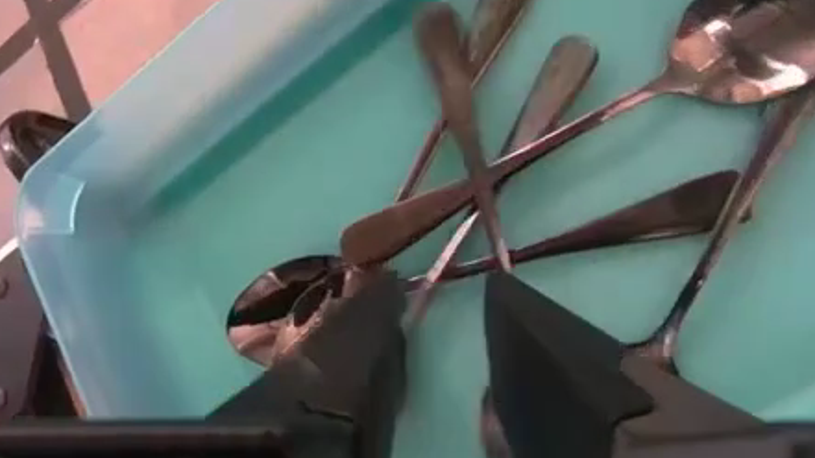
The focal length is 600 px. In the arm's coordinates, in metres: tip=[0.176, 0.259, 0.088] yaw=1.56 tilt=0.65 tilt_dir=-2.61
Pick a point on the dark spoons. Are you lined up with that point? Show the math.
Dark spoons: at (568, 132)
Spot straight below the gripper: (528, 304)
Gap right in the picture ≈ 0.017 m
Gap up in the picture ≈ 0.056 m
Picture right, in the arm's axes = (cos(yaw), sin(yaw)) = (cos(1.56), sin(1.56)) = (0.011, 1.000)
Picture up, in the arm's axes = (-sin(yaw), cos(yaw)) = (-1.000, 0.011)
Move = gap right × picture right + gap up × picture up = 0.017 × (0.011, 1.000) + 0.056 × (-1.000, 0.011) = (-0.056, 0.018) m
New position = tip + move = (0.176, 0.259) + (-0.056, 0.018) = (0.120, 0.277) m
Distance to move = √((-0.056)² + 0.018²) = 0.059 m
Lined up (within 0.02 m)? 0.059 ≥ 0.02, so no
